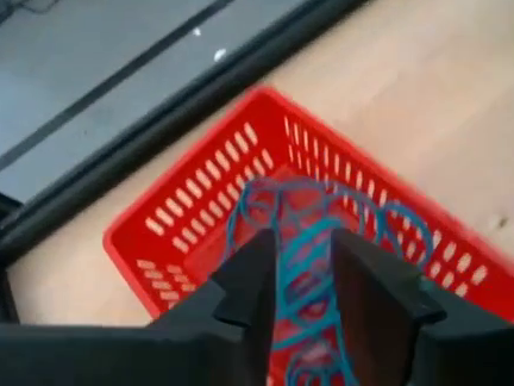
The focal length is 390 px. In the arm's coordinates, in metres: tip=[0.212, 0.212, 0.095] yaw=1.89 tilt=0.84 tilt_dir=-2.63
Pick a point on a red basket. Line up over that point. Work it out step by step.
Red basket: pixel (195, 210)
Where the gripper would land: (329, 309)
Offset right in the image ≈ -0.067 m
Offset up in the image ≈ 0.052 m
Image right, in the arm's axes = (cos(yaw), sin(yaw)) = (cos(1.89), sin(1.89)) = (-0.314, 0.949)
Image up, in the arm's axes = (-sin(yaw), cos(yaw)) = (-0.949, -0.314)
Move = offset right × image right + offset up × image up = -0.067 × (-0.314, 0.949) + 0.052 × (-0.949, -0.314) = (-0.028, -0.080) m
Target = tip + move = (0.212, 0.212) + (-0.028, -0.080) = (0.184, 0.132) m
Length of the move = √((-0.028)² + (-0.080)²) = 0.085 m
Already lined up (within 0.02 m)? 0.085 ≥ 0.02, so no
